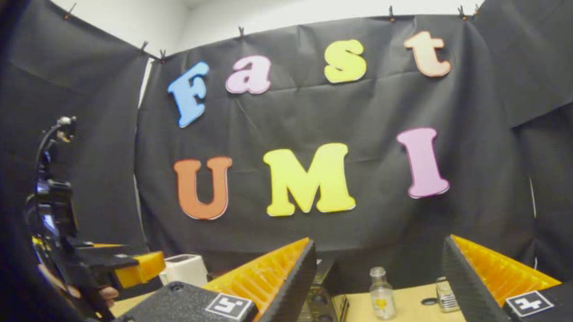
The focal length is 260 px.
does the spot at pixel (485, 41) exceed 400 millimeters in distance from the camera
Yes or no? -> yes
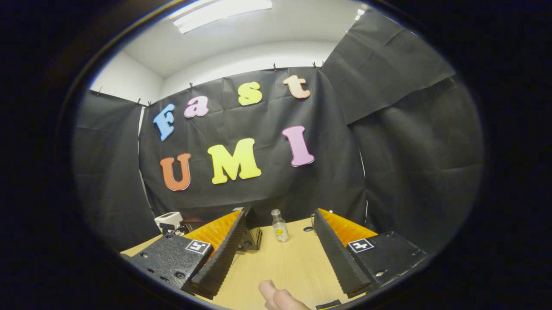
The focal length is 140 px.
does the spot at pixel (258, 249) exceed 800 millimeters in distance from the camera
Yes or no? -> no
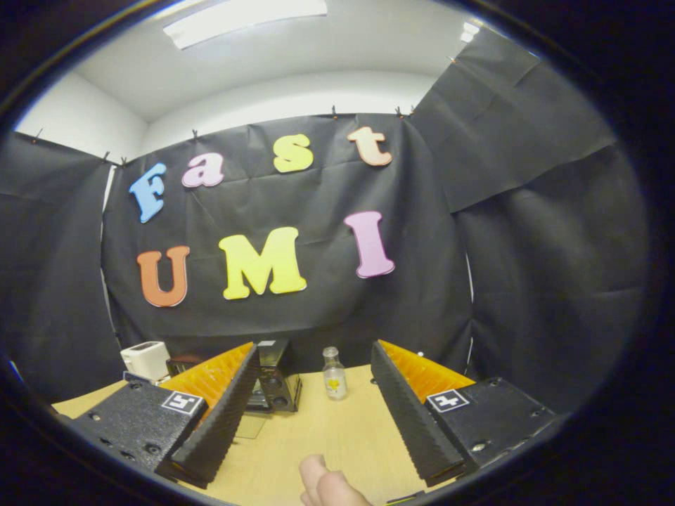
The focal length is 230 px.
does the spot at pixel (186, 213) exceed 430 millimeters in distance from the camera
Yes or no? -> yes
